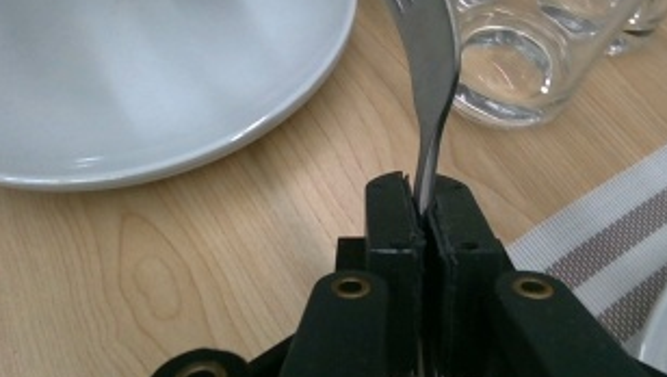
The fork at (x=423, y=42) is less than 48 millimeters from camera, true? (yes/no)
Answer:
no
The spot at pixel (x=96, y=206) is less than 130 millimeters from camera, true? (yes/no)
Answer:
no
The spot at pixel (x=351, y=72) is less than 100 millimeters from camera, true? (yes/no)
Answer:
no
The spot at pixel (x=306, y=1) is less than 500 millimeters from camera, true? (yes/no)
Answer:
yes
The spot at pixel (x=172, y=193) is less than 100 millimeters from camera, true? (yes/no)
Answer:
no
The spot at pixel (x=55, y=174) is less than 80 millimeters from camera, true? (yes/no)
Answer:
no
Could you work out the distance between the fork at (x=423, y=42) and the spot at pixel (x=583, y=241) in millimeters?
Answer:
about 123 millimeters
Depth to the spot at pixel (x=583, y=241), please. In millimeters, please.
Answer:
about 170 millimeters
